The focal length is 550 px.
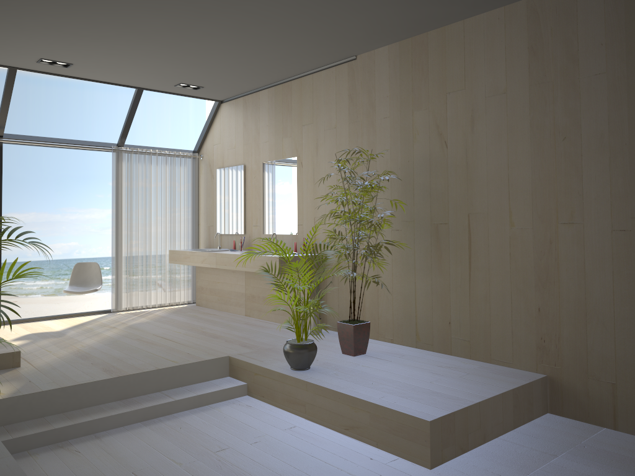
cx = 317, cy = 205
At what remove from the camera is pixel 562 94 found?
387cm

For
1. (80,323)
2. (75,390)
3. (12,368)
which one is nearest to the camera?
(75,390)

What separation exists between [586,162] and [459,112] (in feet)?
3.68

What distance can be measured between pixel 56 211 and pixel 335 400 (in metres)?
14.5

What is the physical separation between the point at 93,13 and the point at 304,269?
102 inches

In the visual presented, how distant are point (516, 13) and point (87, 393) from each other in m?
4.16

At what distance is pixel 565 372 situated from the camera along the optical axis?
382cm

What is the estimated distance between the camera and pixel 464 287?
4.44 metres

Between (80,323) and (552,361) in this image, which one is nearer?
(552,361)

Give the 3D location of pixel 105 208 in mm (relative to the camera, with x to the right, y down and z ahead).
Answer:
(-6388, 105, 16510)

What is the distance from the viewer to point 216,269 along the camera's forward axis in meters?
7.10

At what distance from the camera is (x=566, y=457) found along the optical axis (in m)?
3.15

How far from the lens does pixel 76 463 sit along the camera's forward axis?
3.13 metres

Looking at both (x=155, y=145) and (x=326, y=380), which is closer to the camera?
(x=326, y=380)

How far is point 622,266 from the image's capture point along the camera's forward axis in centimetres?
355

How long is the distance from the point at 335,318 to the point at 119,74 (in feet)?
11.5

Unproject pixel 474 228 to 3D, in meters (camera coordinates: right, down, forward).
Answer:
(1.25, 0.19, 4.38)

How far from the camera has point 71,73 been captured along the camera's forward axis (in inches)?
234

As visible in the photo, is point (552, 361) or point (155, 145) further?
point (155, 145)

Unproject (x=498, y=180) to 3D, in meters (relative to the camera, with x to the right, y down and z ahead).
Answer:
(1.40, -0.19, 4.23)

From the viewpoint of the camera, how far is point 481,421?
3.35m

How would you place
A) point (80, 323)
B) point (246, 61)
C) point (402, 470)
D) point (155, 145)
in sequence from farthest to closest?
point (155, 145), point (80, 323), point (246, 61), point (402, 470)

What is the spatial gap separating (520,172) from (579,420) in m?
1.77
